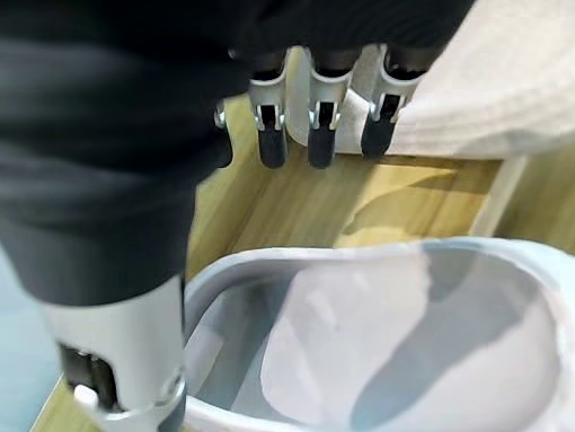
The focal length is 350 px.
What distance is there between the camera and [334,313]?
148 mm

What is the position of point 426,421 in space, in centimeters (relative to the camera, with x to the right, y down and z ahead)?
(4.9, 7.3, 12.9)

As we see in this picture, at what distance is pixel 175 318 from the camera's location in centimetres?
7.2

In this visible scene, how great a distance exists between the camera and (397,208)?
23.1 cm

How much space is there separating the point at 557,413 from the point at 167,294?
11.5cm

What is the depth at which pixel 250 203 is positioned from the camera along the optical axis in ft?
0.955

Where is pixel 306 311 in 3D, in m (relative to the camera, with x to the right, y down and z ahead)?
(0.008, 0.041, 0.154)

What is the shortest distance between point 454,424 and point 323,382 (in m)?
0.048

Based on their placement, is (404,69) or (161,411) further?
(404,69)

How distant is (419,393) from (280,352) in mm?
57

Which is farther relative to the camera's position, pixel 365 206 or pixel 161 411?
pixel 365 206

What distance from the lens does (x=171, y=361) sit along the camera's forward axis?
0.075m

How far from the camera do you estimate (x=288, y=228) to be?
10.72 inches

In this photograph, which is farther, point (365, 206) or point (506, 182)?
point (365, 206)

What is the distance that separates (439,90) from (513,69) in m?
0.033

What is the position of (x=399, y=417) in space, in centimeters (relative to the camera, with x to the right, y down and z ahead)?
(4.0, 7.3, 13.0)

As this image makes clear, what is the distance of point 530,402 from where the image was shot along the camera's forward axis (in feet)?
0.387

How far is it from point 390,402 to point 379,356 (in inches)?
0.63

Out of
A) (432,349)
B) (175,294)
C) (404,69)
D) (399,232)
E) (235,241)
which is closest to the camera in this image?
(175,294)

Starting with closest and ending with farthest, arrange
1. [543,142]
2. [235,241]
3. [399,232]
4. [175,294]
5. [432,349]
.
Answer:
[175,294]
[432,349]
[543,142]
[399,232]
[235,241]

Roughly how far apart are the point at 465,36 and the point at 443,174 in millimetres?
76

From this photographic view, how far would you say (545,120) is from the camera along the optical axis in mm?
163

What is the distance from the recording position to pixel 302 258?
155 mm
